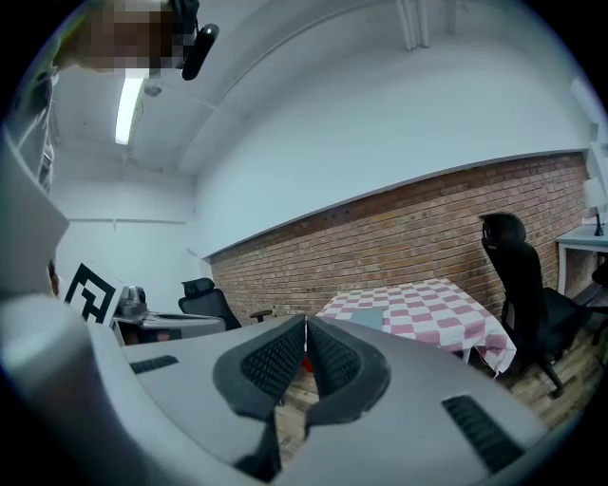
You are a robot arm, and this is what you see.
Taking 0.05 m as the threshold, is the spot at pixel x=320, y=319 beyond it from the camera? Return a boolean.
true
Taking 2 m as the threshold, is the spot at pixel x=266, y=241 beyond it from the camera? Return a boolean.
false
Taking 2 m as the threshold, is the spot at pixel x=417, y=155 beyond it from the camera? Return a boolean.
false
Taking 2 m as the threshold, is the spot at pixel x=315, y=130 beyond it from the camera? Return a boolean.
false
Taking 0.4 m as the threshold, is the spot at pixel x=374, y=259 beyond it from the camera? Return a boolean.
true
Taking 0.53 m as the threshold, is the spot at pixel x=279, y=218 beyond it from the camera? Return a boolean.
true
